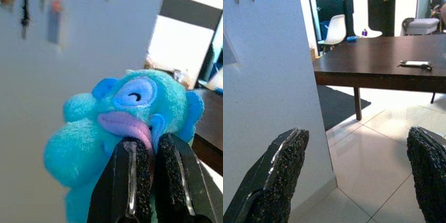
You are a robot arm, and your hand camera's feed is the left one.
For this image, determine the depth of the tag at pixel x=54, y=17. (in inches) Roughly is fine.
That's 25 inches.

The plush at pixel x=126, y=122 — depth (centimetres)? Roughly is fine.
That's 10 centimetres.

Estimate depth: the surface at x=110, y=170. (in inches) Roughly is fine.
Estimated at 3 inches.

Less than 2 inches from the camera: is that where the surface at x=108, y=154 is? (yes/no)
No.

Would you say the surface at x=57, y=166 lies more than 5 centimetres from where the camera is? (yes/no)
Yes.

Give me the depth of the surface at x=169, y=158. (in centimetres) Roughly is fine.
8 centimetres, roughly.

